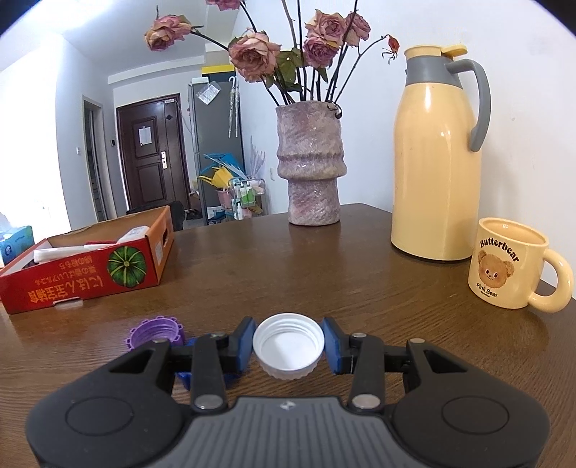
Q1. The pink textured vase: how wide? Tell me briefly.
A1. From the image, the width of the pink textured vase is estimated at 4.9 inches.

